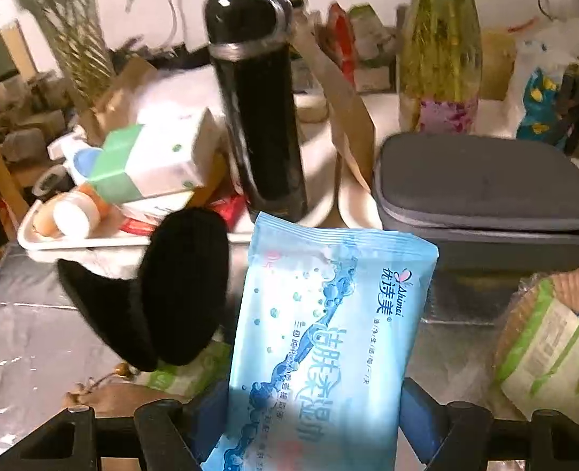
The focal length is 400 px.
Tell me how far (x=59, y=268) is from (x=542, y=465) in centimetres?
29.1

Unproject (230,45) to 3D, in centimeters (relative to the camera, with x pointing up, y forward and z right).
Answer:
(14.9, 28.5, -4.7)

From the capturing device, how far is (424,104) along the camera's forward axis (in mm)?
449

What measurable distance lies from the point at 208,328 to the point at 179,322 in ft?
0.110

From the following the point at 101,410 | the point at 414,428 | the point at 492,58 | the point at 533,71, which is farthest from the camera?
the point at 492,58

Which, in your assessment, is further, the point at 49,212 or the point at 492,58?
the point at 492,58

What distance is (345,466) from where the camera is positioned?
11.5 cm

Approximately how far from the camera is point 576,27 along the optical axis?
378 millimetres

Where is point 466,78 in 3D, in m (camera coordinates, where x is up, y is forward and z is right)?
(0.197, 0.428, 0.209)

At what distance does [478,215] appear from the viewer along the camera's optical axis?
0.285 meters

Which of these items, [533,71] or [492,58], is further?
[492,58]

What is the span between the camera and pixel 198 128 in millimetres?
408

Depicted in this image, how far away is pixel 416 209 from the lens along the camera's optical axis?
0.987 feet

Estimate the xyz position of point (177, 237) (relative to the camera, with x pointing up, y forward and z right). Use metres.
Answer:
(0.000, 0.265, -0.076)

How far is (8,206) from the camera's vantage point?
0.691 meters

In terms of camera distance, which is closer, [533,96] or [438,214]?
[438,214]

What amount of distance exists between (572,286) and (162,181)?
0.412m

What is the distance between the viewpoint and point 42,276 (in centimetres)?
43.5

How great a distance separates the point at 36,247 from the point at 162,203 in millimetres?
200

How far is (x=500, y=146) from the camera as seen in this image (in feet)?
1.175

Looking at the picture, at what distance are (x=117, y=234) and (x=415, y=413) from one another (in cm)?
42.5

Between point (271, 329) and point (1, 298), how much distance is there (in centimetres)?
47.1

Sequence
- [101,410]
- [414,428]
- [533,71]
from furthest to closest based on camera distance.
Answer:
[533,71]
[101,410]
[414,428]
